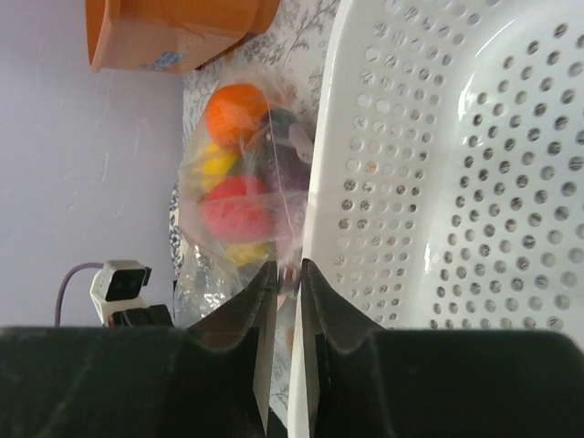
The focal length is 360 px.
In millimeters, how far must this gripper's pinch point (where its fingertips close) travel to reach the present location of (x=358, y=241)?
83

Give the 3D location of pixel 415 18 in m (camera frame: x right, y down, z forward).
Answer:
(0.063, -0.105, 0.182)

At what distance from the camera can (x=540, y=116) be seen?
178 millimetres

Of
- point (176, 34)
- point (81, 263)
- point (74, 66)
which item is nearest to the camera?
point (176, 34)

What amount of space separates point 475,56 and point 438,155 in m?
0.058

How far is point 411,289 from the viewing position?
0.806 feet

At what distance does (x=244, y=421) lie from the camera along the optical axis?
0.220 ft

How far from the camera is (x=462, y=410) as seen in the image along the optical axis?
30 mm

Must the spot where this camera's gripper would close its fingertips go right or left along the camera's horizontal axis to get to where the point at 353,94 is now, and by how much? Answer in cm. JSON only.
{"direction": "right", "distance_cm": 3.4}

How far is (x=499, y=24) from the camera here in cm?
18.5

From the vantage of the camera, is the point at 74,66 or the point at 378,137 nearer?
the point at 378,137

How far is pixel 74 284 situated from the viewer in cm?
72.6

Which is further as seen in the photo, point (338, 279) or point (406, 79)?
point (338, 279)

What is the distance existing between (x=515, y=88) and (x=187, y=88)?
630mm

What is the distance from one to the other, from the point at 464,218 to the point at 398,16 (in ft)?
0.387

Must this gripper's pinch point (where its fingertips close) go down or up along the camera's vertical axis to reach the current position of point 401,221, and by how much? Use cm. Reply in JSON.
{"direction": "up", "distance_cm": 2.0}

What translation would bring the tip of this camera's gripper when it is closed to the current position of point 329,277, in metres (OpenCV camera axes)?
(0.024, 0.014, 0.069)

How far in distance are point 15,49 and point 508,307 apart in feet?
2.598

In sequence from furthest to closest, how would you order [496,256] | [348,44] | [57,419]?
[496,256]
[348,44]
[57,419]

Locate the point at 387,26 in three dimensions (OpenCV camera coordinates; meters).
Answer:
(0.048, -0.100, 0.180)

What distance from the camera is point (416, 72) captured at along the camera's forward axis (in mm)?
199

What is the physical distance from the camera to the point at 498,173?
7.67 inches

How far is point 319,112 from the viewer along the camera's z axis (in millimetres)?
192

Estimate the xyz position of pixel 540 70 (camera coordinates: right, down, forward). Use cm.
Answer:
(12.3, -7.5, 17.5)

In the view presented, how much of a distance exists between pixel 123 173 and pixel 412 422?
79.6cm

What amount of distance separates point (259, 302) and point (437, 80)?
0.178 meters

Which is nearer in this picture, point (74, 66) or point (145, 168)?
point (74, 66)
